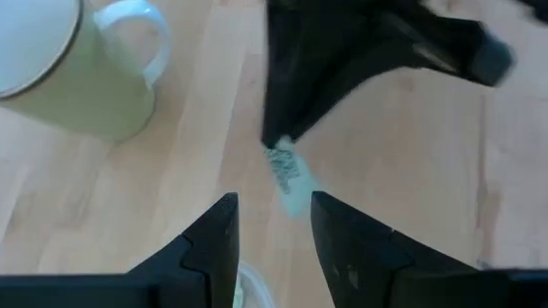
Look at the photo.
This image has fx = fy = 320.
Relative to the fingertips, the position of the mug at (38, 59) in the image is higher.
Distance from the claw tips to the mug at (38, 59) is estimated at 16.0 cm.
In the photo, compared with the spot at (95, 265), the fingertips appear higher.
